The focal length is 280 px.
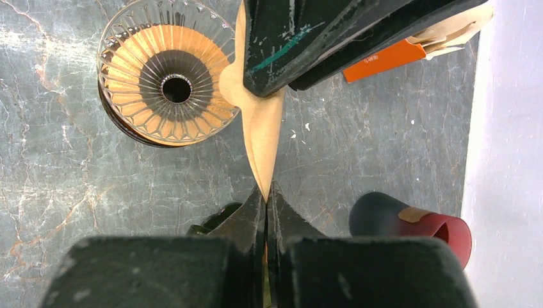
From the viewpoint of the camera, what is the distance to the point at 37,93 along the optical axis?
271 millimetres

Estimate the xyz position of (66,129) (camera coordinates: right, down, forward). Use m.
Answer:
(-0.209, -0.026, 0.281)

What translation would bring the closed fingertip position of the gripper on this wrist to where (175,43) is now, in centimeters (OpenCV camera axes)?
(-7.6, -10.8, 7.7)

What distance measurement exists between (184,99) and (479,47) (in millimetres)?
569

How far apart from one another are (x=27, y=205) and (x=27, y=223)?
0.02 metres

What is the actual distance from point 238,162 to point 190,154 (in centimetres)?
6.0

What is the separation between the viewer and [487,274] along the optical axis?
49.4 centimetres

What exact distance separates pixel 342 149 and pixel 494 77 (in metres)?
0.35

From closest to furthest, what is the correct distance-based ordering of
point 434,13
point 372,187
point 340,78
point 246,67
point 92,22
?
point 434,13 → point 246,67 → point 92,22 → point 340,78 → point 372,187

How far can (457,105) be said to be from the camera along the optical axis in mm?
504

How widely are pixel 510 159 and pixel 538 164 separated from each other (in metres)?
0.04

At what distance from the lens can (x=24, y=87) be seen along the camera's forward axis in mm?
267

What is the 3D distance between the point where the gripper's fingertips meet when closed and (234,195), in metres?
0.21

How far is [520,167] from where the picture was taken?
468mm

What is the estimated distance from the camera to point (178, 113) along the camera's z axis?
0.775 feet

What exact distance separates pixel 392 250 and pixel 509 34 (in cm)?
66.9

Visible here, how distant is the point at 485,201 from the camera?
50.9 centimetres

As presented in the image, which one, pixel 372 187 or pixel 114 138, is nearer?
pixel 114 138

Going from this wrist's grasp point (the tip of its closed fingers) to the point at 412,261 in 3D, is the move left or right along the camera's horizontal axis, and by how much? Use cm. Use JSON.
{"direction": "right", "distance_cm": 1.8}

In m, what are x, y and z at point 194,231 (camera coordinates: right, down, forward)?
(-0.074, 0.074, 0.270)

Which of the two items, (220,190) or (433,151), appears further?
(433,151)

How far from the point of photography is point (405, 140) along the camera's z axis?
1.503 feet

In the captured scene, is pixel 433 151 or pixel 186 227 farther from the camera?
pixel 433 151

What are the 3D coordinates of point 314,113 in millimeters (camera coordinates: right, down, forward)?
(62, -58, 390)

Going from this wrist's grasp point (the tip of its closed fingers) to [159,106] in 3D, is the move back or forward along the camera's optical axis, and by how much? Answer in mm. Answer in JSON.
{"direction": "forward", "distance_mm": 81}

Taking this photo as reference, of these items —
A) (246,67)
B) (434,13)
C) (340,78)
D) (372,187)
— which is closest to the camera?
(434,13)

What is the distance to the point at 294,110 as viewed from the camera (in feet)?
1.24
